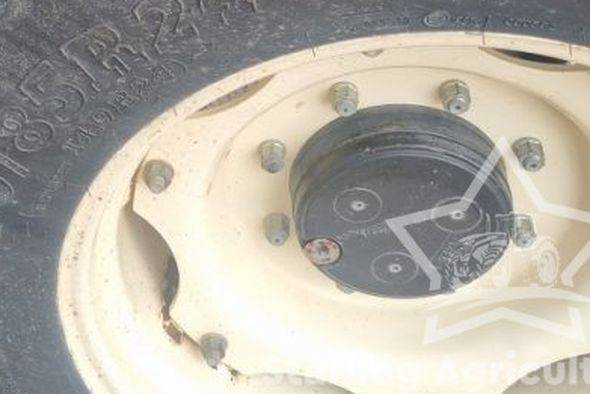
Camera distance of the tire size marking located at 79,110?
(1) 1.57 metres
(2) 12.38 metres
(3) 3.13 metres
(4) 6.23 metres
Answer: 1
Depth-wise, the surface at 551,255 or the surface at 47,95: which comes first?
(1) the surface at 551,255
(2) the surface at 47,95
Answer: 2
What's the range from the camera to the black hub cap located at 400,201?
(1) 1.71 metres
(2) 3.66 metres
(3) 0.79 metres
Answer: 1
From the camera, how far is the surface at 409,144?
(1) 1.69 metres
(2) 3.04 metres
(3) 0.94 metres
Answer: 1
What's the z-distance of the surface at 439,228 from the camera?
(1) 0.96 metres
(2) 1.72 metres
Answer: 2
